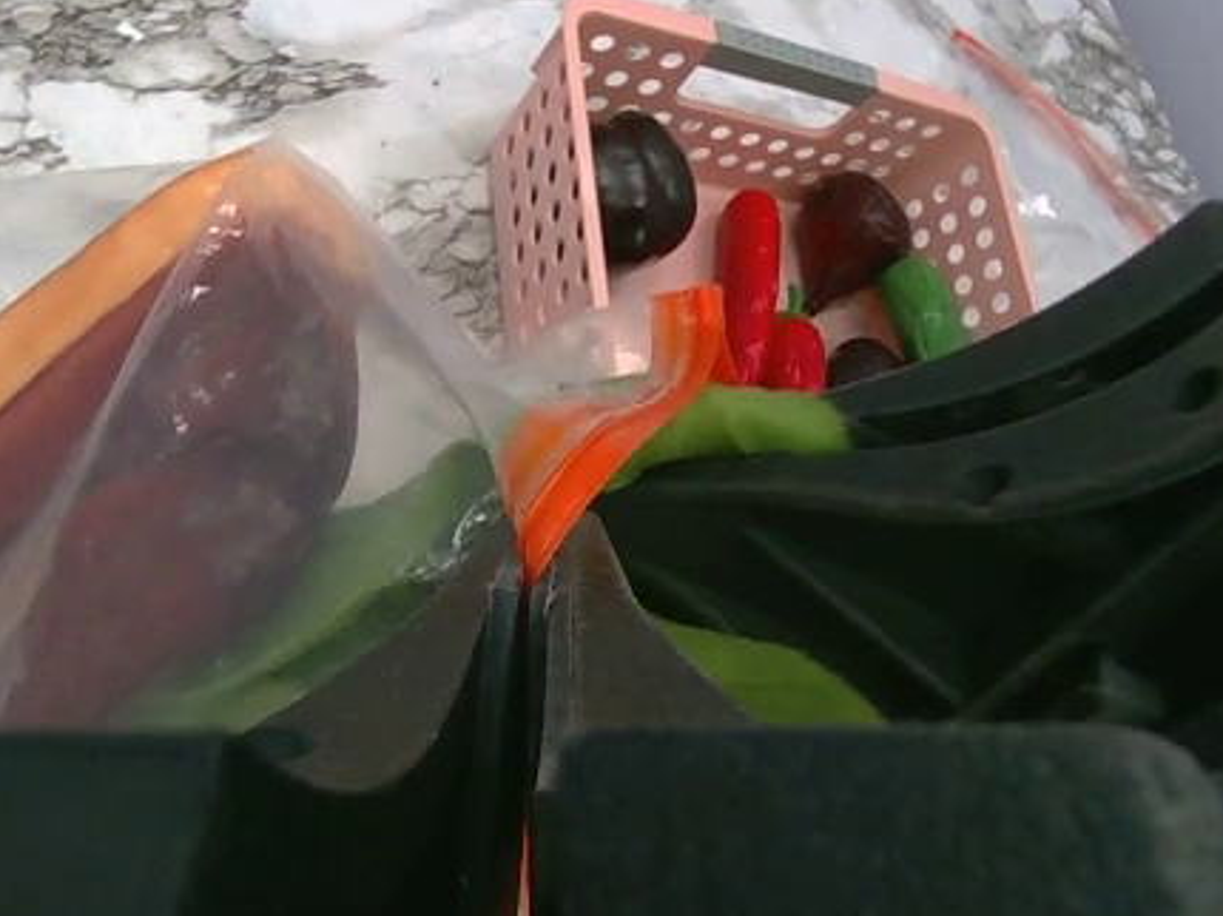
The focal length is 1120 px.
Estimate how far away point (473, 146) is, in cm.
43.7
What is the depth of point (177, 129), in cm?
37.7
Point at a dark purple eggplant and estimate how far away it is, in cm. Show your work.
Pixel: (647, 194)
Endpoints: (636, 113), (654, 257)
Span in the image = √((654 − 636)² + (257 − 113)²) = 145 px
Actual span ≈ 5.3 cm
Depth = focal length × actual span / span in the image = 1120 × 5.3 / 145 = 40.9 cm
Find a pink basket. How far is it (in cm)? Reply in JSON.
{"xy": [621, 52], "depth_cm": 39.4}
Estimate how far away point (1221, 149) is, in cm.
74.1
